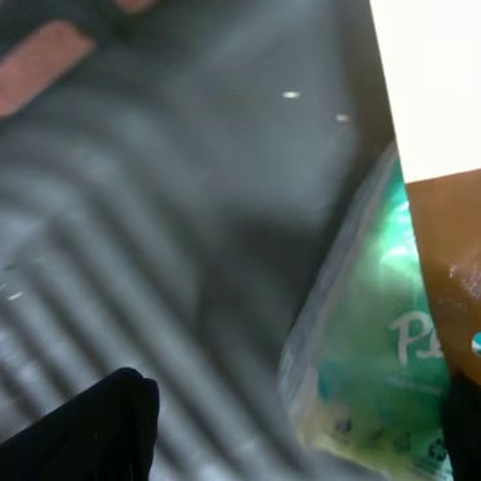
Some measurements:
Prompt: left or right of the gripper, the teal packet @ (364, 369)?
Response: right

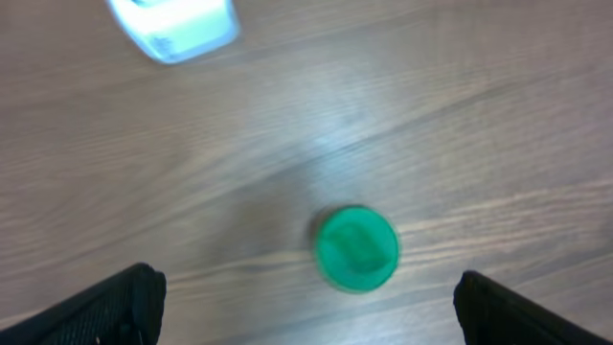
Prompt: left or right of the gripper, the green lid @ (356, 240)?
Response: right

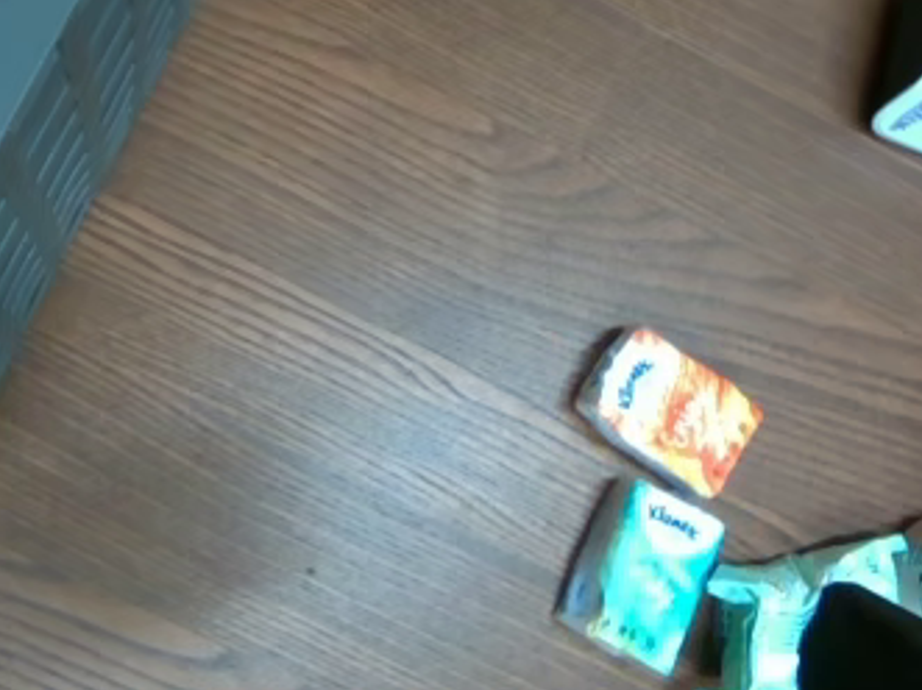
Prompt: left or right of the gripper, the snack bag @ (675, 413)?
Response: right

